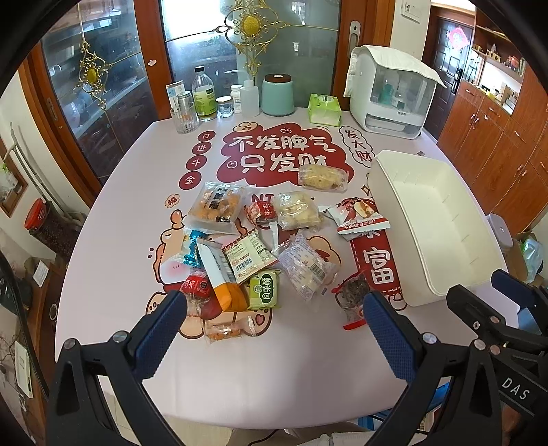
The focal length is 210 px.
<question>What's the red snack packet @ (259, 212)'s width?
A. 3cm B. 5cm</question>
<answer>B</answer>
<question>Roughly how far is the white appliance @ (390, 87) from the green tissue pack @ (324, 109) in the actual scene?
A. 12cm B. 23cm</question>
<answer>B</answer>
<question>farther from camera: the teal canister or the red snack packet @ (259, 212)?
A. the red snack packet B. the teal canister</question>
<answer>B</answer>
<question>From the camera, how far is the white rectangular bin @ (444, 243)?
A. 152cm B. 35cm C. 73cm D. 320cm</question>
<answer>B</answer>
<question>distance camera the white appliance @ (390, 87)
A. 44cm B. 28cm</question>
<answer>A</answer>
